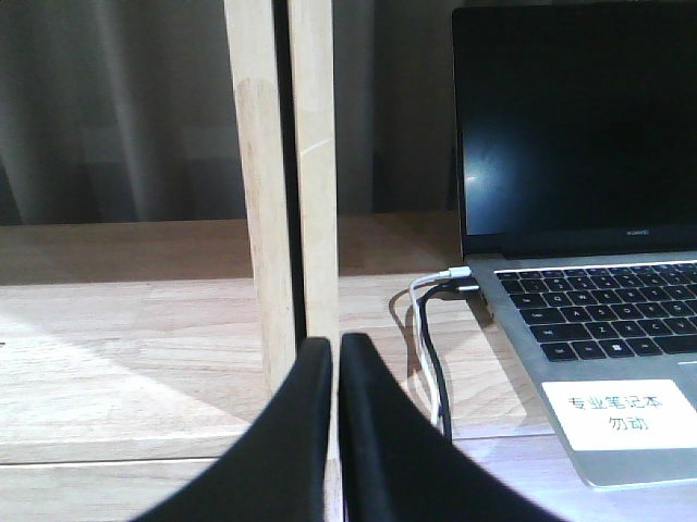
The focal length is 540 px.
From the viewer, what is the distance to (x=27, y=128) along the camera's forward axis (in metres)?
0.608

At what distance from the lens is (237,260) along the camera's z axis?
0.498m

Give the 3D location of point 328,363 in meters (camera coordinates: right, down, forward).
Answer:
(-0.002, 0.024, 0.103)

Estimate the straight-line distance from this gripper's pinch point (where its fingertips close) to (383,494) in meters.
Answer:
0.058

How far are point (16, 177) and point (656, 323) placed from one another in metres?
0.649

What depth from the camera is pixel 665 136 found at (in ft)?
1.551

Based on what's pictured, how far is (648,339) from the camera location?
0.365 metres

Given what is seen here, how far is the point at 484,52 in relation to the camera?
0.465 meters

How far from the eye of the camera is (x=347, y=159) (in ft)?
2.058

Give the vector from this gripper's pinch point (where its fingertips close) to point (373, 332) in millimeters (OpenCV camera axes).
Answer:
(27, 40, 279)

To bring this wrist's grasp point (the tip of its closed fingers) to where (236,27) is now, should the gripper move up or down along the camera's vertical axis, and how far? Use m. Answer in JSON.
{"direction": "up", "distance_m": 0.114}

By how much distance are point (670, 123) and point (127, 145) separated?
54.6 cm

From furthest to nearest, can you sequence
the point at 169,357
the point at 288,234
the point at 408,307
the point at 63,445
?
the point at 408,307, the point at 169,357, the point at 63,445, the point at 288,234

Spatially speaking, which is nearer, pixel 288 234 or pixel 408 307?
pixel 288 234

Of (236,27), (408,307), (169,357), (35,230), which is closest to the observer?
(236,27)

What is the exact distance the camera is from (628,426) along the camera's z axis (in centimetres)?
30.1

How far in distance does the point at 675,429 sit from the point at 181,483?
0.287 metres

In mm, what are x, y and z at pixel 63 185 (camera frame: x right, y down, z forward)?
(-322, -63, 640)

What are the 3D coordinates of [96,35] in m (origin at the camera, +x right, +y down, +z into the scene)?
(-0.256, -0.217, 0.577)

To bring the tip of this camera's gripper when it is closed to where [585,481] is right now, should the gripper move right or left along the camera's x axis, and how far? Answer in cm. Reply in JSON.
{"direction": "right", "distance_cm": 12.4}

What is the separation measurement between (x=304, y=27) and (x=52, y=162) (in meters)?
0.515

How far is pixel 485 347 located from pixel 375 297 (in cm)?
9.9

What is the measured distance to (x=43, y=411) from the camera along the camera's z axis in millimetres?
332

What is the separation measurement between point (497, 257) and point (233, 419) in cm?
26.2

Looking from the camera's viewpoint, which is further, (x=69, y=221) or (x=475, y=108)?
(x=69, y=221)

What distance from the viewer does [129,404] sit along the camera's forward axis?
33.6 centimetres
